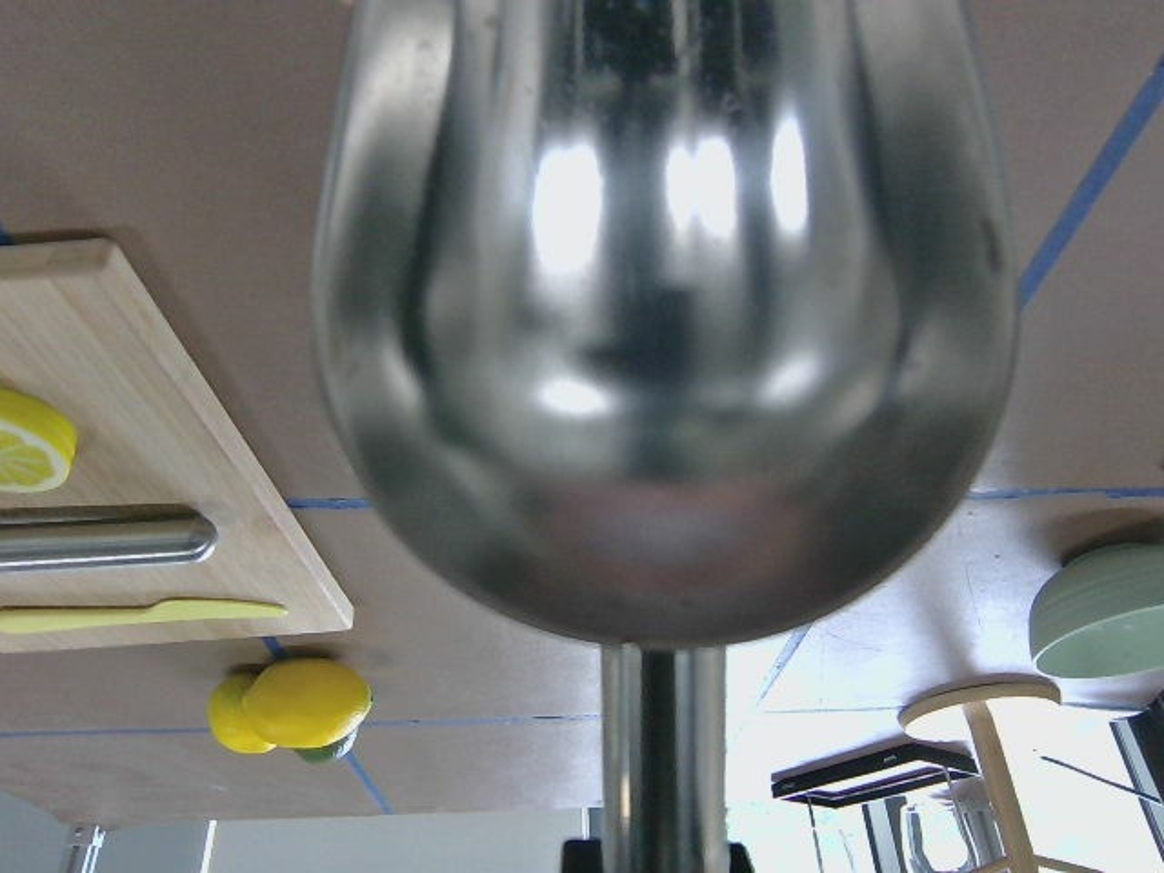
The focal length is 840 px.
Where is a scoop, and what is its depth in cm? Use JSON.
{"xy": [664, 280], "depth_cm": 8.6}
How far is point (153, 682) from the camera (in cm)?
67.2
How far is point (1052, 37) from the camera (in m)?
0.254
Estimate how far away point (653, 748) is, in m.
0.107
